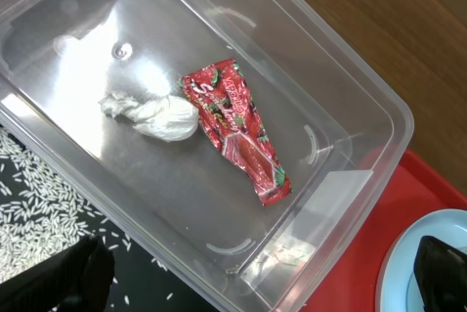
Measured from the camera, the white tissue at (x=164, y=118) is twenty-four centimetres away.
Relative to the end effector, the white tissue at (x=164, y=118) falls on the left.
